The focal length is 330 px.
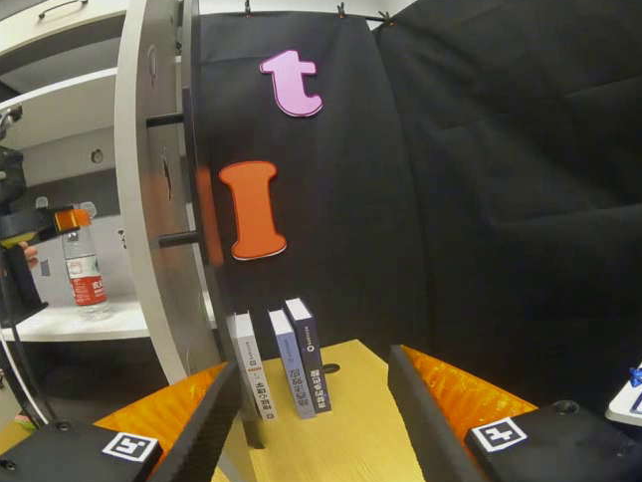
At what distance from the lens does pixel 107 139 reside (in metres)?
0.607

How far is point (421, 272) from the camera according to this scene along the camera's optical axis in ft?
3.476

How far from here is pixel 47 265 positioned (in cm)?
58.2

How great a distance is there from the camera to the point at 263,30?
34.13 inches

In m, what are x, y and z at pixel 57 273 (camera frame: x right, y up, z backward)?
(-0.654, -0.104, -0.594)

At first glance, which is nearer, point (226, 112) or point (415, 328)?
point (226, 112)

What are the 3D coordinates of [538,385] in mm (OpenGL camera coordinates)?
(699, -531, -744)

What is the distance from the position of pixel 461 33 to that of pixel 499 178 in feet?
1.817

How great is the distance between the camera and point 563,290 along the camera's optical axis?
0.687 m

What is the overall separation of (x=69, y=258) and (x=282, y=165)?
639mm

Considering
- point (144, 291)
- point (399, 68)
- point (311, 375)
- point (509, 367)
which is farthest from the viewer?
point (399, 68)

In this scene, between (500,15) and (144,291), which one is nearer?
(144,291)

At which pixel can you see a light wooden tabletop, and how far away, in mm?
(331, 466), 429 mm

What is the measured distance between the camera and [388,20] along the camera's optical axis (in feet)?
3.239

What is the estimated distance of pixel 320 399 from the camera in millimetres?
598

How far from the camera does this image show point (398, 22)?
949 mm

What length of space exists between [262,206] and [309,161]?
0.210 m

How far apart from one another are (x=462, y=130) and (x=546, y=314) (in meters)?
0.675
